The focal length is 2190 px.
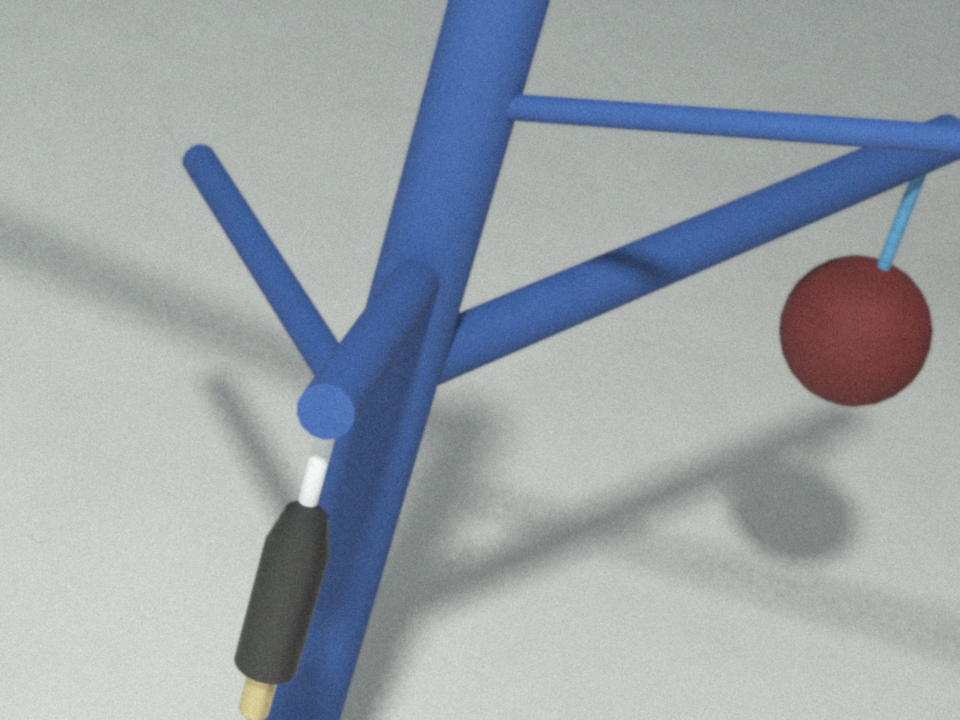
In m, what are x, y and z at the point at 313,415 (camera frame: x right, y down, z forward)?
(-0.027, 0.009, 0.353)

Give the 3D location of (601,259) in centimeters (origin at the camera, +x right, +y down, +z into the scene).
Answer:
(2.7, -2.2, 48.0)

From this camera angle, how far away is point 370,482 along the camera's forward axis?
0.450m

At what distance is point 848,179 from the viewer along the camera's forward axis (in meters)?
0.524

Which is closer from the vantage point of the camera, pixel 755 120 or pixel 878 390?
pixel 755 120

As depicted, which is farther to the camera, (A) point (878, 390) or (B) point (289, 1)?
(B) point (289, 1)

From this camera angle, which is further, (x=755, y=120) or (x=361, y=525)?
(x=361, y=525)

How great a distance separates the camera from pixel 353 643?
1.549 ft

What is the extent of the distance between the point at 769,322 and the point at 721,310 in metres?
0.022

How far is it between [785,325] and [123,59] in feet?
1.720

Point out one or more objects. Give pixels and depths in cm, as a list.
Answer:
- plug [281,605]: 36.8 cm

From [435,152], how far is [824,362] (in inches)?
7.02

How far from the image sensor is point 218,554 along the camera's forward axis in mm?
681

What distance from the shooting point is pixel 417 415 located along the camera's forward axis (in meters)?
0.446

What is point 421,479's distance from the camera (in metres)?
0.753

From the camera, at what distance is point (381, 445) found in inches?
17.56

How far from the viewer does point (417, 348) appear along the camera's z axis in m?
0.436
